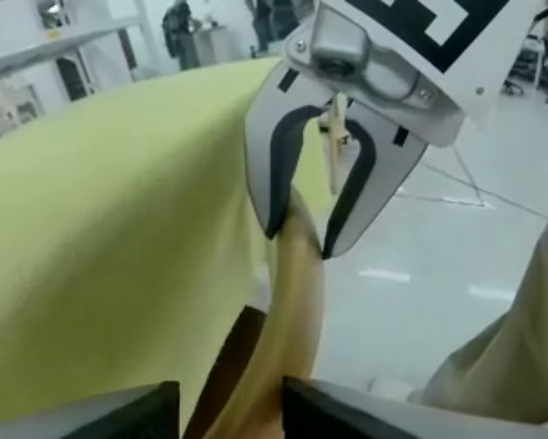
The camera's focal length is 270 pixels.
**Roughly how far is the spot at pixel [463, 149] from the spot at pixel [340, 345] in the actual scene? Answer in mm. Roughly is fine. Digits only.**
1844

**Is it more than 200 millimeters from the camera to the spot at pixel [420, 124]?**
Nope.

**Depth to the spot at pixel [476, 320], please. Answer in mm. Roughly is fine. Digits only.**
872

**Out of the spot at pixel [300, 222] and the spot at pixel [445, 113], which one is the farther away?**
spot at pixel [300, 222]

